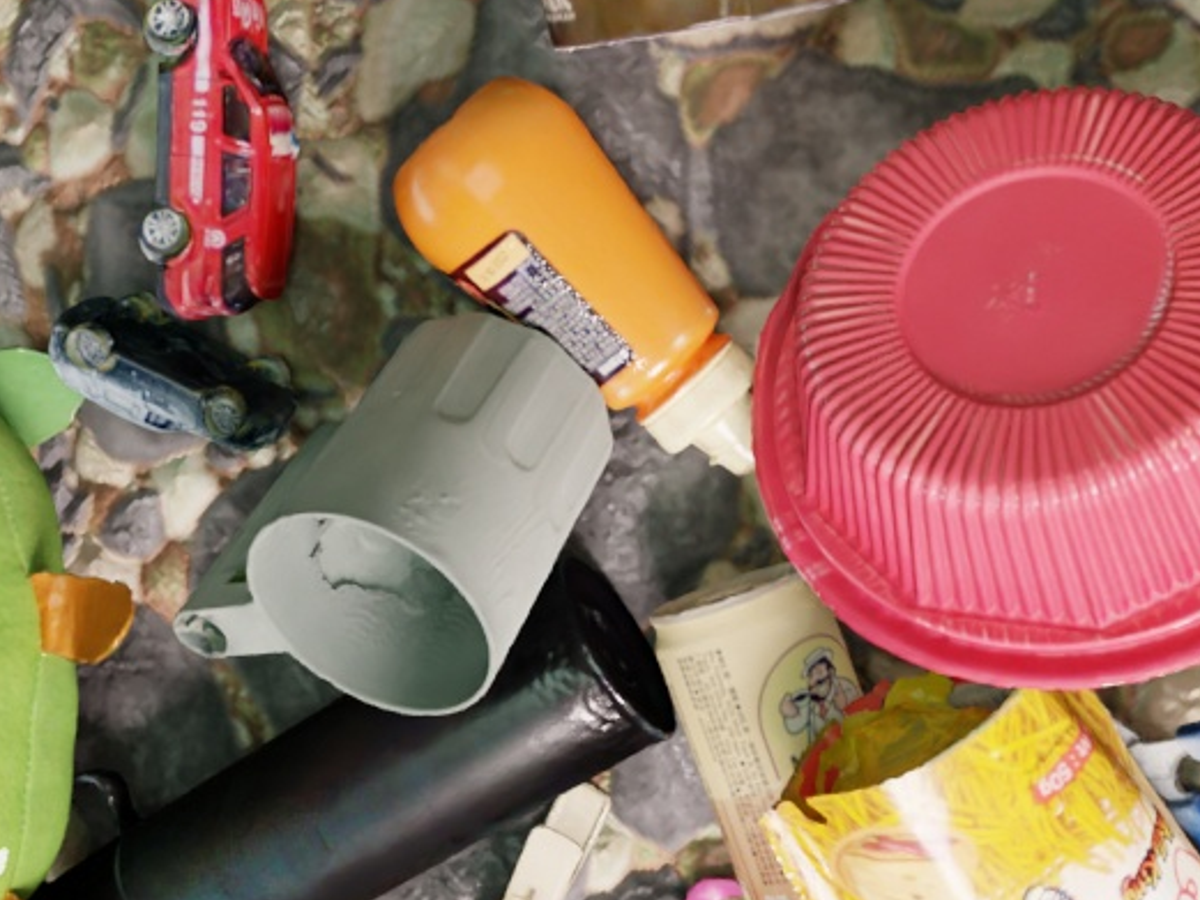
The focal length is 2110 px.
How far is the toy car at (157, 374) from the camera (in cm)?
73.7
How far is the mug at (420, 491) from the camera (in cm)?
67.6
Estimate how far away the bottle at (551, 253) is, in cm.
68.3
